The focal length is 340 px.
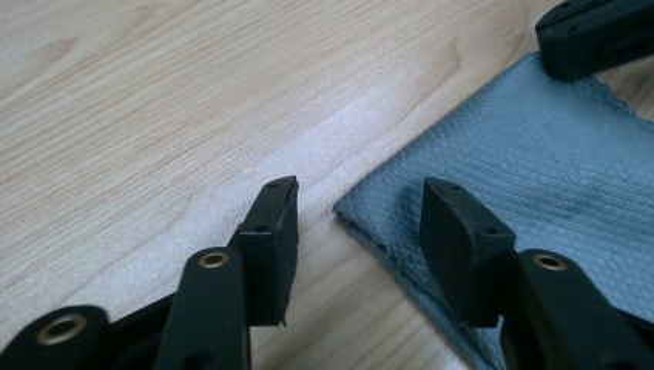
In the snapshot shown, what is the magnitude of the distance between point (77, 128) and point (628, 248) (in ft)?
0.604

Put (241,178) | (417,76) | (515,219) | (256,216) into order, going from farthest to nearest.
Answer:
(417,76) → (241,178) → (515,219) → (256,216)

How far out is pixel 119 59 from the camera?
13.6 cm

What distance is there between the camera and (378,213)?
9.7 centimetres

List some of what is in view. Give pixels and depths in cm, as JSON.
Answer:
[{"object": "cloth", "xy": [540, 162], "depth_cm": 10.1}]

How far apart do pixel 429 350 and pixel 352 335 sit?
0.076 feet

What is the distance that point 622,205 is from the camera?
0.098 m

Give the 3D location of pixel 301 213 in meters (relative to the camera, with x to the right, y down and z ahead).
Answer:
(-0.009, 0.009, 0.113)

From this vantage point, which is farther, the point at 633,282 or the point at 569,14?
the point at 569,14

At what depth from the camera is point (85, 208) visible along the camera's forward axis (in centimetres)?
11.0

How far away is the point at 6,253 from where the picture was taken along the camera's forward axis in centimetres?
10.3

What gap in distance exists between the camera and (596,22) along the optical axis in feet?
0.384

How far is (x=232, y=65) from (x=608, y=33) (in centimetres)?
13.9

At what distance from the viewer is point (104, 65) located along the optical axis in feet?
0.441

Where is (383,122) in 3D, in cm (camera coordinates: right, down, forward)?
(2.2, -2.4, 13.0)

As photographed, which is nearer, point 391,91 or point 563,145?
point 563,145

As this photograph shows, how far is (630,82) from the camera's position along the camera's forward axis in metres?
0.145

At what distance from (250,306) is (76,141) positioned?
97mm
